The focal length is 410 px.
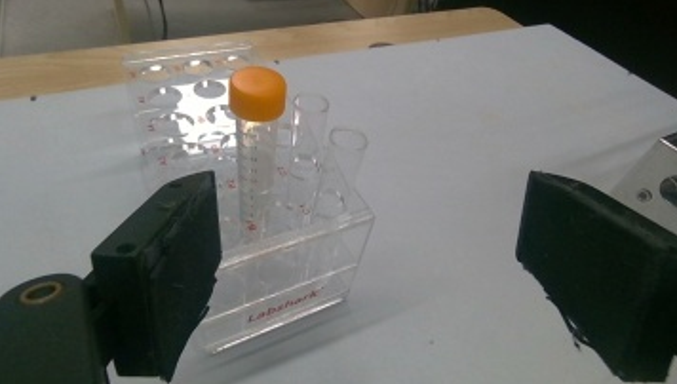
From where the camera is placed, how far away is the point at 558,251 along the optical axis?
0.299 feet

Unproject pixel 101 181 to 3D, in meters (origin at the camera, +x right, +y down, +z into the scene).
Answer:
(-0.152, -0.007, 0.260)

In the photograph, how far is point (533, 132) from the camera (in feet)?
1.232

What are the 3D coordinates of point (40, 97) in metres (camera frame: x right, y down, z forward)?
(-0.227, -0.072, 0.306)

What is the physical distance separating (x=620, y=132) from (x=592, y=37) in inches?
31.50

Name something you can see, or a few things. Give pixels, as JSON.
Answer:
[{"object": "clear rack", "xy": [291, 248]}]

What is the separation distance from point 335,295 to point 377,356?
0.120 feet

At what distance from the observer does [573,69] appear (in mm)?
478

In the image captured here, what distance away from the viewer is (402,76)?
407 millimetres

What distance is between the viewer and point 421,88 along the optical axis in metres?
0.398

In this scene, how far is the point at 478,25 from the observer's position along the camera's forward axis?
1.892ft

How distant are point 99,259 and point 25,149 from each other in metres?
0.271

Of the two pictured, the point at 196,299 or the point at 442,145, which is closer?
the point at 196,299

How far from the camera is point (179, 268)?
0.244 ft

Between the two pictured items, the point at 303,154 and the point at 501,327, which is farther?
the point at 501,327

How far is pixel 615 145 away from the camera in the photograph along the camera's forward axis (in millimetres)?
381

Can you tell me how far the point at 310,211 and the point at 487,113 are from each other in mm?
269
